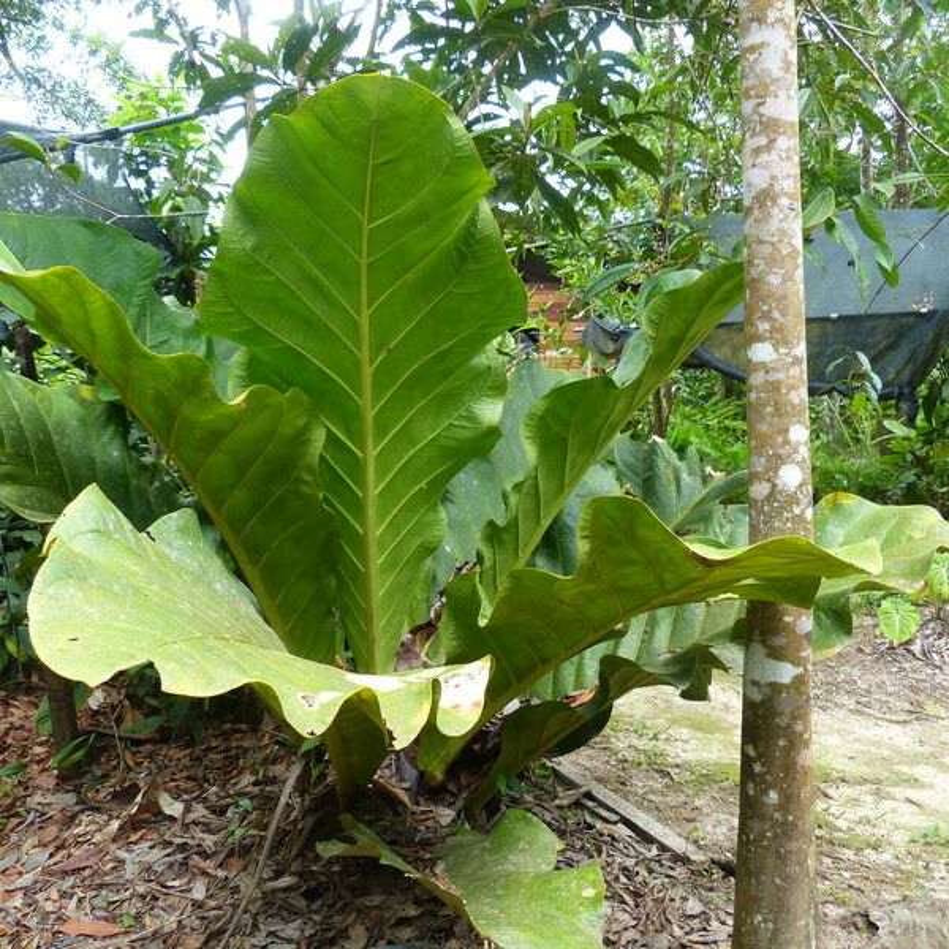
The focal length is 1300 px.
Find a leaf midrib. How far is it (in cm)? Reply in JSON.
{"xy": [369, 427], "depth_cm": 210.7}
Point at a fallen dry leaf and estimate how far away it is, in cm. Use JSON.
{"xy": [89, 927], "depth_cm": 211.8}
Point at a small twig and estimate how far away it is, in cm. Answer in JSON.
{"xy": [266, 848], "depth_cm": 212.3}
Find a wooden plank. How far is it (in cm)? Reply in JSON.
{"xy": [631, 815], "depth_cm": 240.8}
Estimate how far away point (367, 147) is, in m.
1.82
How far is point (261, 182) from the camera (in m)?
1.88
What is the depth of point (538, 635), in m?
1.92
